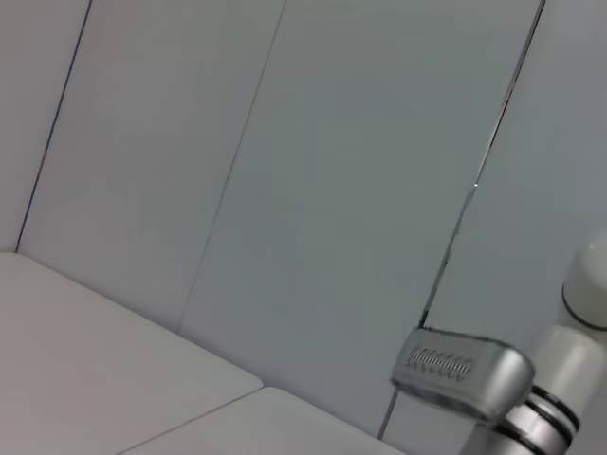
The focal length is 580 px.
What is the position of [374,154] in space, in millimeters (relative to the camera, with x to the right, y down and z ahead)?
(117, -117, 874)

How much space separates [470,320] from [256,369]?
0.347 meters

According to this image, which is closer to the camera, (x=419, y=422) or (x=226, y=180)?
(x=419, y=422)

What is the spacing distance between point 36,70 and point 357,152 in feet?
1.947

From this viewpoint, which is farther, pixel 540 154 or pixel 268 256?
pixel 268 256

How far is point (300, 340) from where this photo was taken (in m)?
0.910

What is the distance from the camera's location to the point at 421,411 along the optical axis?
32.79 inches

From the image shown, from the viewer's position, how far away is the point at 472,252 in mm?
813

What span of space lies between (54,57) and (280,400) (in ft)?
2.386

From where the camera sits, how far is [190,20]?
100.9cm

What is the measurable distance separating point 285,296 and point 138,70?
490 mm

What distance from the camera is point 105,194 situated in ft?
3.494

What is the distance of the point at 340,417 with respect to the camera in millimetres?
877

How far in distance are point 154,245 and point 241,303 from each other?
20.0cm

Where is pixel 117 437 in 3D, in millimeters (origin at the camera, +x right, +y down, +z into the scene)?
(-192, 220, 622)

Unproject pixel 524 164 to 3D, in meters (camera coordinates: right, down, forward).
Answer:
(0.309, -0.091, 0.791)

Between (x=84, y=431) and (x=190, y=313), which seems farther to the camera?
(x=190, y=313)

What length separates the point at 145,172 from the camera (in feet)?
3.394

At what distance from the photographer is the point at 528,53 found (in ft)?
2.608

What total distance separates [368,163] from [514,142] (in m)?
0.206

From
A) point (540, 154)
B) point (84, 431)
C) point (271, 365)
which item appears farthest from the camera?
point (271, 365)

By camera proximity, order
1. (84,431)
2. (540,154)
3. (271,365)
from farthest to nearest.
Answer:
1. (271,365)
2. (540,154)
3. (84,431)

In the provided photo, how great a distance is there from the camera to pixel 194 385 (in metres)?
0.818
